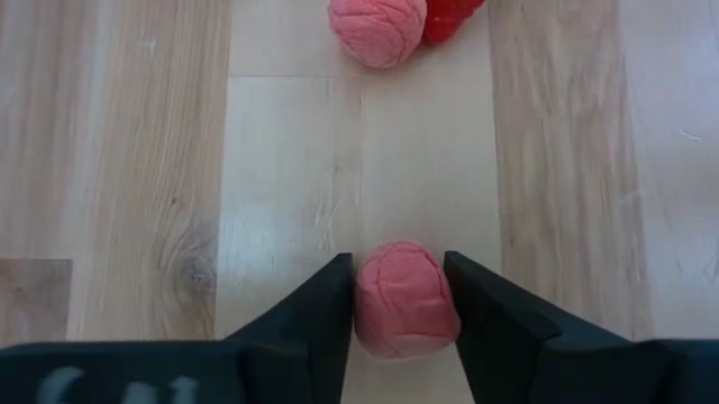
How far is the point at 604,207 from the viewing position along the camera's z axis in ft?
0.381

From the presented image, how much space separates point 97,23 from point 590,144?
0.169 metres

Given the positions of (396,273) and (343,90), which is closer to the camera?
(396,273)

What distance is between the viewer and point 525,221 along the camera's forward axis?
0.115 meters

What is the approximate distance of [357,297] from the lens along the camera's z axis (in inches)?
3.58

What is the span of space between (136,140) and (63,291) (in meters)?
0.051

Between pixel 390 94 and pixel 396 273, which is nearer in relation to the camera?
pixel 396 273

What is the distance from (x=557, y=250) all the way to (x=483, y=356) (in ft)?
0.178

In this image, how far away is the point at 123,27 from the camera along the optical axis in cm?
12.0

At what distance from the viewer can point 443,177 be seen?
4.57 inches

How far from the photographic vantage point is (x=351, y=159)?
116 millimetres

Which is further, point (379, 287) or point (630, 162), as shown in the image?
point (630, 162)

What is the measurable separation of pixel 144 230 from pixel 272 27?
0.078 meters

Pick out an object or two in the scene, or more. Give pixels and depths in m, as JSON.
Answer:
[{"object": "strawberry", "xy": [451, 17], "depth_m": 0.110}, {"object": "small pink ball", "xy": [406, 297], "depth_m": 0.087}]

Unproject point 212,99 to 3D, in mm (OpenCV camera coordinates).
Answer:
(-49, -35, 118)

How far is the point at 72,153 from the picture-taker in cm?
11.4

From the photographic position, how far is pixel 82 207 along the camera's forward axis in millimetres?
112

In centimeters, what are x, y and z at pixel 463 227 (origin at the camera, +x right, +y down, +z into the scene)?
(3.2, 0.7, 11.4)
